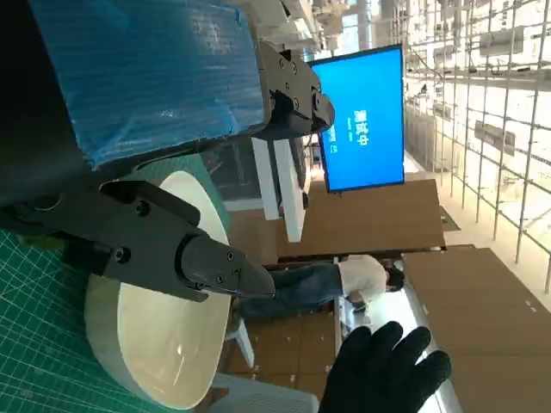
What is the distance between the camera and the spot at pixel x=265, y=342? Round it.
Close to 2.58m.

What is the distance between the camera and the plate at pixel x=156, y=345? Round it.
Close to 0.38m.

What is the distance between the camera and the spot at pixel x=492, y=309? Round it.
Close to 2.40m.

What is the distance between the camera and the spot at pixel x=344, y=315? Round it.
Close to 2.88m.

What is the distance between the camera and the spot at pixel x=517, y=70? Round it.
Close to 3.25m.

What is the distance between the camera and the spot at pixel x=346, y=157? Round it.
Close to 1.41m.

